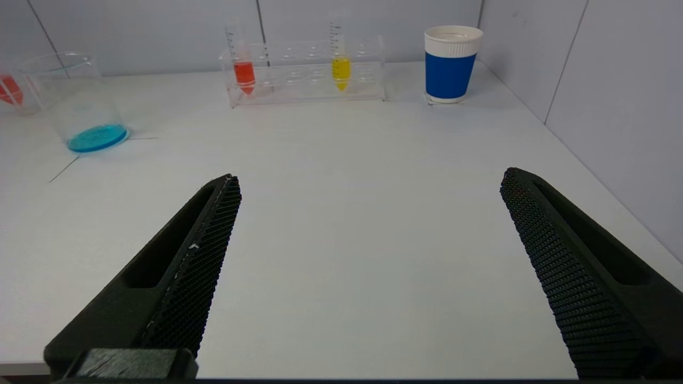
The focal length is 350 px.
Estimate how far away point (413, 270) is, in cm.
26.9
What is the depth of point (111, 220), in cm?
33.3
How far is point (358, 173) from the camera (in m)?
0.375
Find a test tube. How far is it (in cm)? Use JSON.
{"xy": [238, 55], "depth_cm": 51.0}
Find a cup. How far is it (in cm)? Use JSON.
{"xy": [451, 40], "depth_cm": 44.0}
